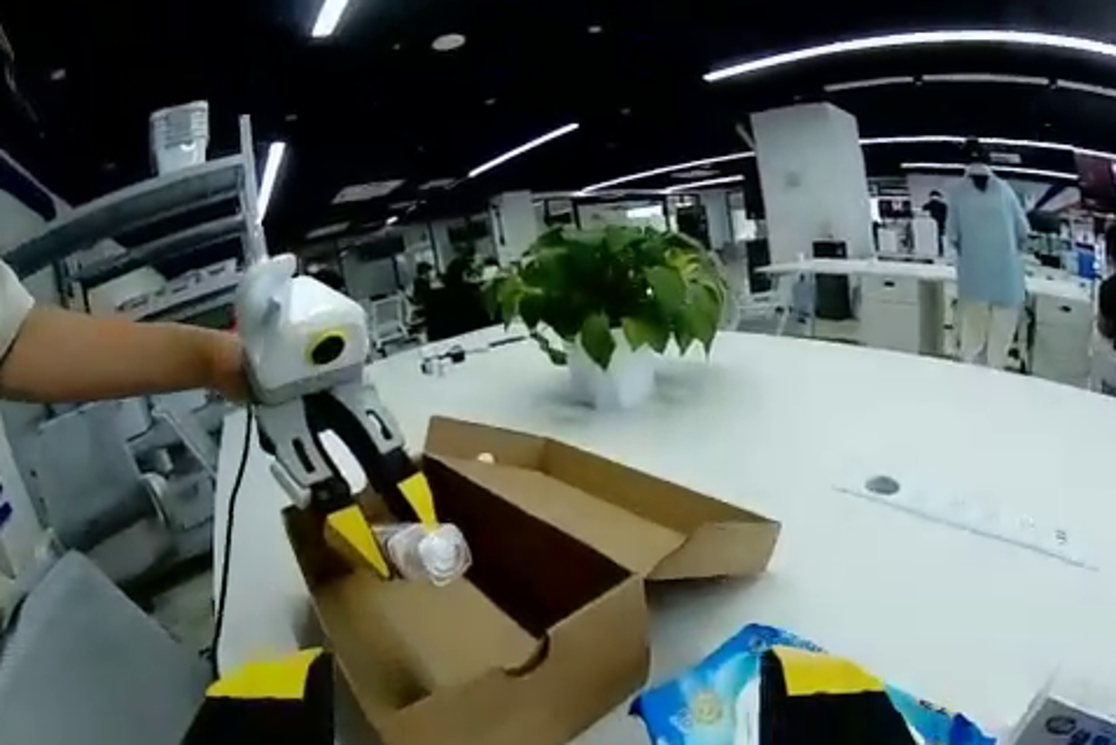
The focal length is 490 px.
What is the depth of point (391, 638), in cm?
34.9
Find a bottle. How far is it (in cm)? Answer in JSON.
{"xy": [426, 554], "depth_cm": 24.0}
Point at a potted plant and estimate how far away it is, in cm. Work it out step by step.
Position in the image: (622, 293)
Endpoints: (557, 230), (662, 352)
Apparent size = √((662 − 557)² + (352 − 230)²) = 161 px
Actual size ≈ 23.4 cm
Distance = focal length × actual size ÷ apparent size = 490 × 23.4 ÷ 161 = 71.2 cm
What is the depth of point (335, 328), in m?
0.260
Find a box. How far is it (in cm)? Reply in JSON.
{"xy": [549, 521], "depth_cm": 31.3}
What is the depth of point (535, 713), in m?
0.223
